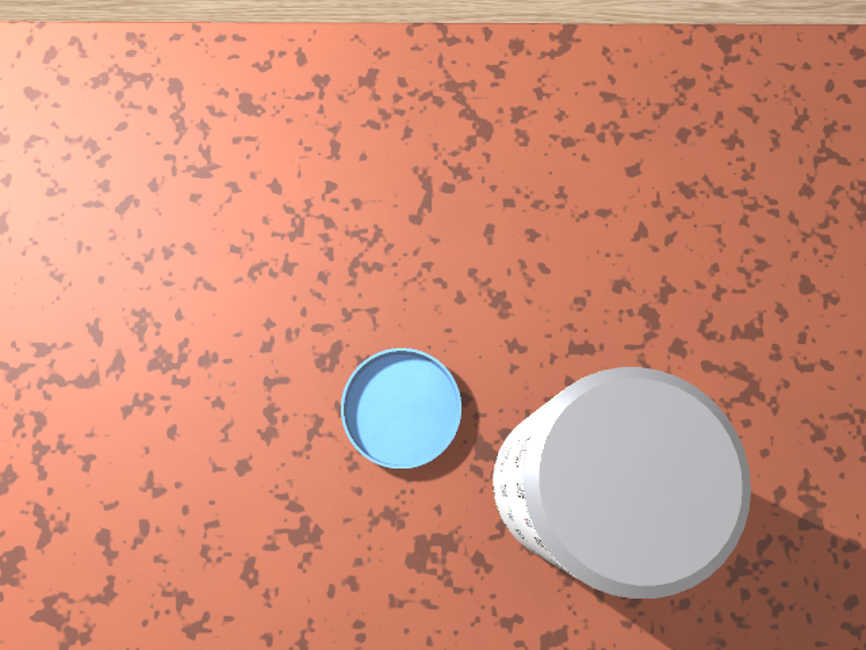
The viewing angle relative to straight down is 12 degrees.
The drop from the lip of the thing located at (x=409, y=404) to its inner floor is 6 mm.
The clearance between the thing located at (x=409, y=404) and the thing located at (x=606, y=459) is 20 mm.
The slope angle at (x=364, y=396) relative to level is 0 degrees.
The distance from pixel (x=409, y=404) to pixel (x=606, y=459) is 137 mm.
